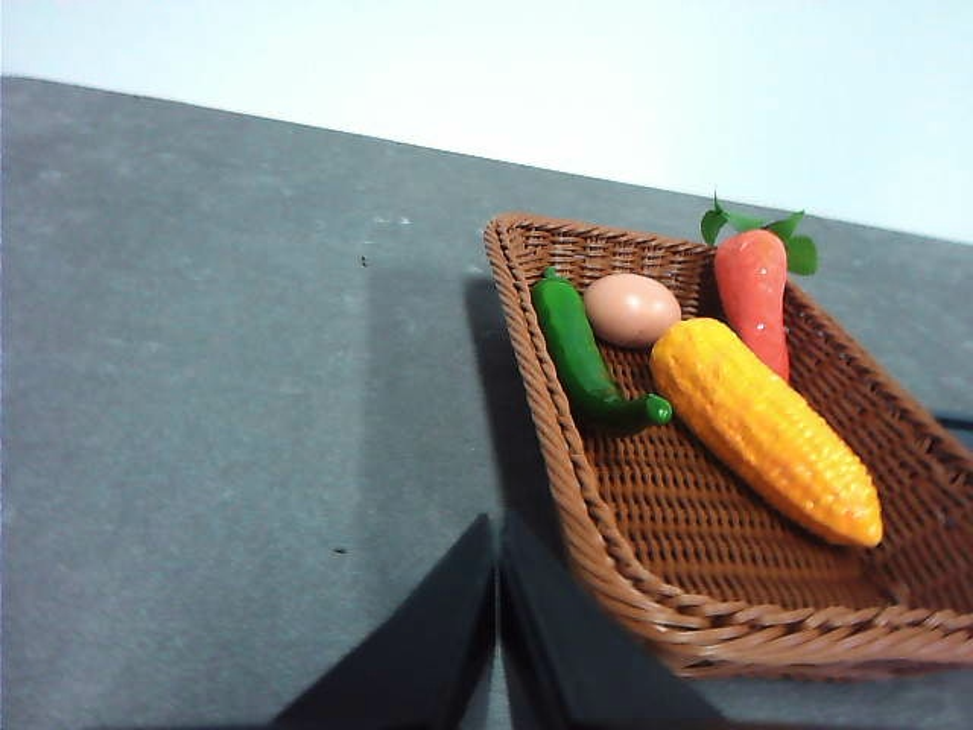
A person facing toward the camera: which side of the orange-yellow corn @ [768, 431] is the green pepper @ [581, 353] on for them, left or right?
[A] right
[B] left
[A]

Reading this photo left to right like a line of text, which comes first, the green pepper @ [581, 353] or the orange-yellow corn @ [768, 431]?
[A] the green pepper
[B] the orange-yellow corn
[A]

